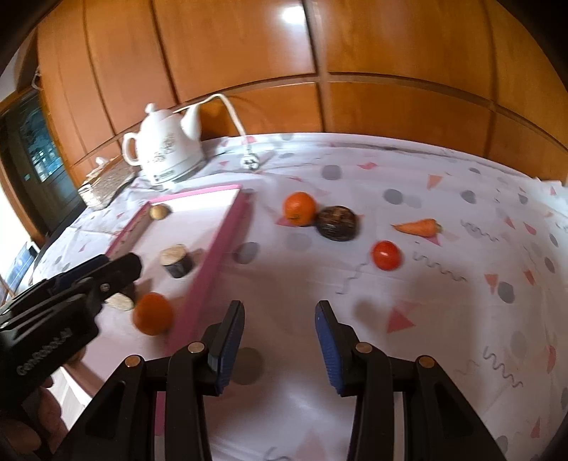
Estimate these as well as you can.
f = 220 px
When the round orange seen at [298, 207] and the round red tomato are compared by distance to the camera, the closer is the round red tomato.
The real width of the round orange seen at [298, 207] is roughly 3.6 centimetres.
Comparing how far the carrot and the cloth are from the camera, the nearer is the cloth.
The distance of the round red tomato seen at [387, 256] from the carrot seen at [425, 228] is about 7.7 centimetres.
